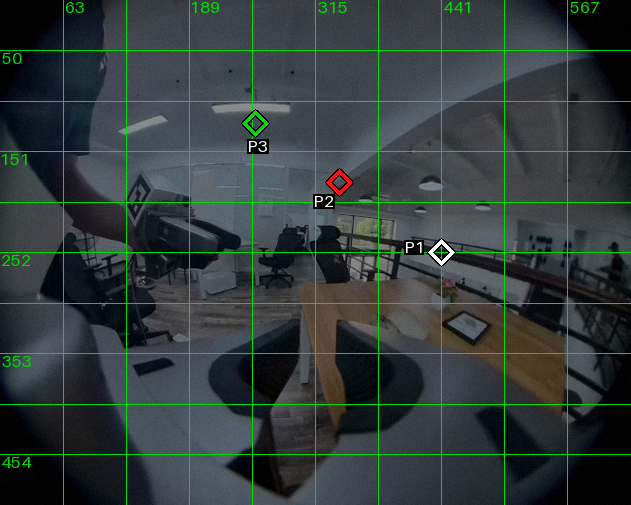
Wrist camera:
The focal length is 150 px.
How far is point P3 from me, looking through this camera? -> Approximately 2.55 m.
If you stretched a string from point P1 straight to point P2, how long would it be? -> Approximately 2.77 m.
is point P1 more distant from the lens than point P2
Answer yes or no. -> No.
